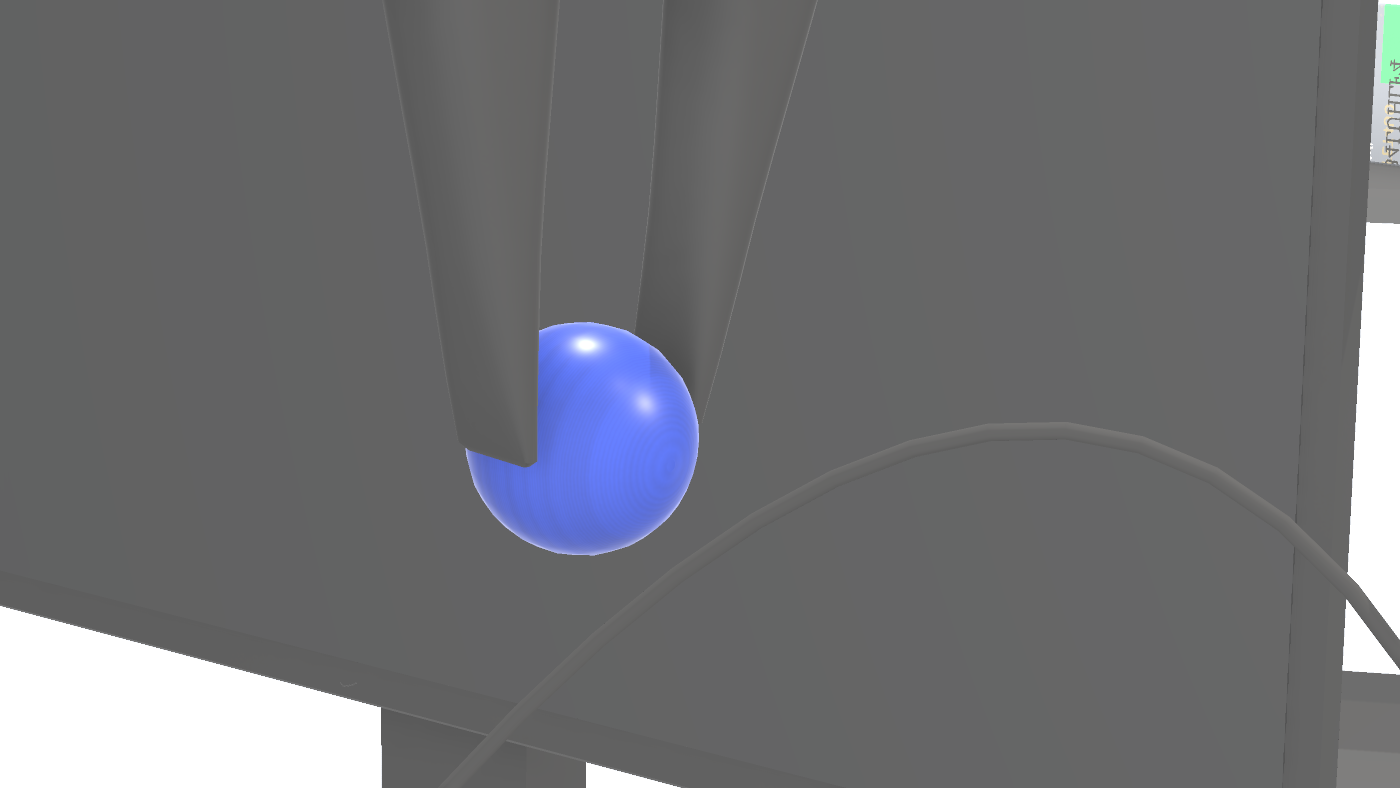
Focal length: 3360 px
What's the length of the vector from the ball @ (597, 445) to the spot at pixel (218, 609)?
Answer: around 17.2in
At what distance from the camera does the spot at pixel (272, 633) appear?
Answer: around 37.7in
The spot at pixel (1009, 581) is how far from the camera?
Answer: around 31.2in
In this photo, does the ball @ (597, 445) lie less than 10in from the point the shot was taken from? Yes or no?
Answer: no
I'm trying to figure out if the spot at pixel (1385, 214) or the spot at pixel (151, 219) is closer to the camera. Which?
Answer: the spot at pixel (151, 219)
